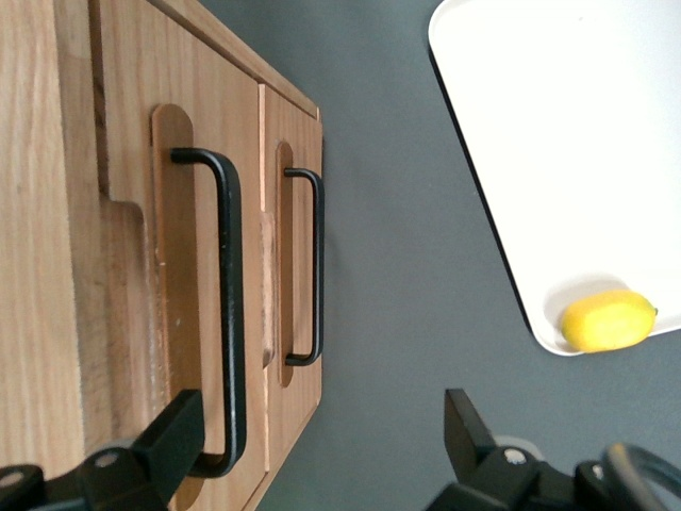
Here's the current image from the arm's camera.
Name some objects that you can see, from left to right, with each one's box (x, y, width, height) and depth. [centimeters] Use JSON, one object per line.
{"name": "wooden cabinet", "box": [0, 0, 321, 510], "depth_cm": 16.6}
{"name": "white tray", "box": [429, 0, 252, 356], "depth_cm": 40.1}
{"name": "yellow lemon", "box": [561, 290, 96, 62], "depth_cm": 37.3}

